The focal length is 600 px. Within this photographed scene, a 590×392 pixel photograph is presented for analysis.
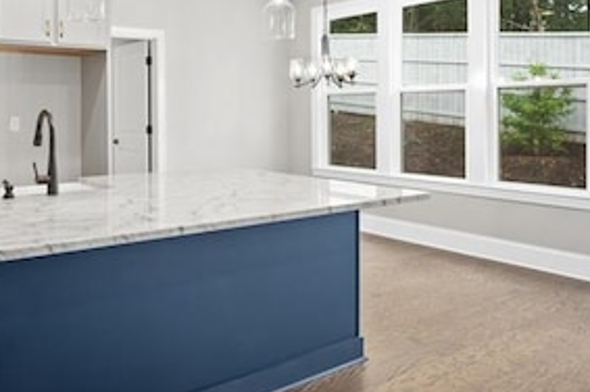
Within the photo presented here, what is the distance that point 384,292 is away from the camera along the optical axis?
4.54 metres

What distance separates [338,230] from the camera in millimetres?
3093

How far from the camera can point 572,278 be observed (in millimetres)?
5227

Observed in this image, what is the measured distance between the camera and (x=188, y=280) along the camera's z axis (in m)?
2.48

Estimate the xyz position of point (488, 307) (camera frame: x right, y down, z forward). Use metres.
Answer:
(1.17, 0.67, 4.38)

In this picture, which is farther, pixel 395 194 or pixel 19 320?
pixel 395 194

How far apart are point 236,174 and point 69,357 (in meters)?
1.62

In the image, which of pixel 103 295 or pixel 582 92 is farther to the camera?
pixel 582 92

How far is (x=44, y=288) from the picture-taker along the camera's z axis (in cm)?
205

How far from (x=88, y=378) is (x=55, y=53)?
3.51 metres

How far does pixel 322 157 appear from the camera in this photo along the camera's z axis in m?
6.93

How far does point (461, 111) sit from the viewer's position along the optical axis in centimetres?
578

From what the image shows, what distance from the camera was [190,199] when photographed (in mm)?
2577

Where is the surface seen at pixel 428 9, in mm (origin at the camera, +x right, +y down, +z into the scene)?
(1205, -1760, 5852)

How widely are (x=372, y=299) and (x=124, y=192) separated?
2182mm

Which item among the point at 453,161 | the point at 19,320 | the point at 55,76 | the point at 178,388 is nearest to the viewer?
the point at 19,320

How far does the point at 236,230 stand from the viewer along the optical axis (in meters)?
2.61

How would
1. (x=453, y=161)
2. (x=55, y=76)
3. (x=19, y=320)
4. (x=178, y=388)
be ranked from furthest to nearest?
1. (x=453, y=161)
2. (x=55, y=76)
3. (x=178, y=388)
4. (x=19, y=320)

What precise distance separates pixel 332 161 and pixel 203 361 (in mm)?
4531

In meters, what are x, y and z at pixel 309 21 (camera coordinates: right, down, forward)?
(0.15, -1.97, 6.79)

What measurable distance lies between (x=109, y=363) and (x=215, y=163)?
4367mm

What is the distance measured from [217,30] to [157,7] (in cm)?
81
